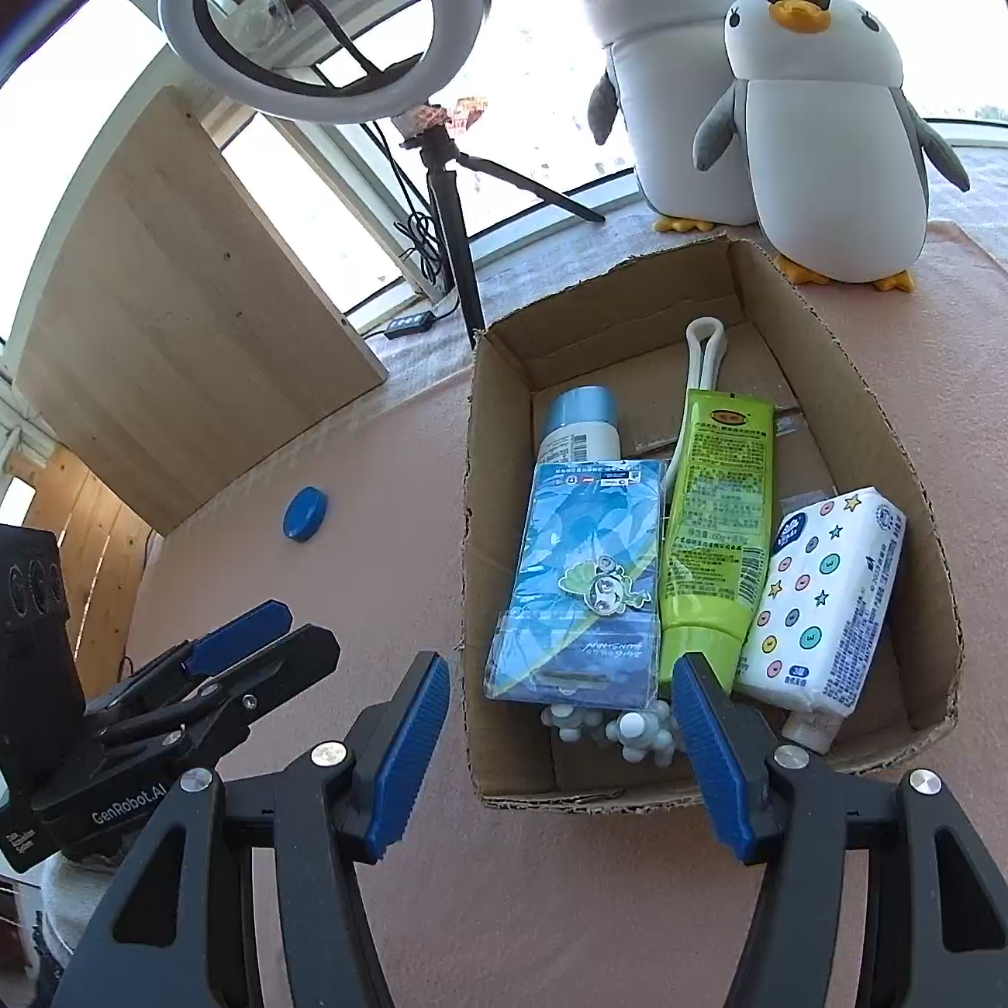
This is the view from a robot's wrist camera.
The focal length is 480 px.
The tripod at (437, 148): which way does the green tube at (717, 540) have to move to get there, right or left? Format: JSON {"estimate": "left"}
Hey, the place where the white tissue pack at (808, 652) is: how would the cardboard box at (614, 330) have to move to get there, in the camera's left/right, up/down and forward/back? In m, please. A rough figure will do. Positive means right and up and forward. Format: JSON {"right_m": 0.04, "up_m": -0.16, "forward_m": -0.15}
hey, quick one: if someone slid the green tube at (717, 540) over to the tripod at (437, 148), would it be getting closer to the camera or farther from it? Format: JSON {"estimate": "farther"}
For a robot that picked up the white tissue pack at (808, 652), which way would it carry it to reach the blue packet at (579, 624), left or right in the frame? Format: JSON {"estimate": "left"}
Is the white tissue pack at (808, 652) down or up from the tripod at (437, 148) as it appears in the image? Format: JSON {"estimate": "down"}
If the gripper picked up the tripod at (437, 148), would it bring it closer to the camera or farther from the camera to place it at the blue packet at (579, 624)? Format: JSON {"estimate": "closer"}
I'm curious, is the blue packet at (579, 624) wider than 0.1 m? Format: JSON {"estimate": false}
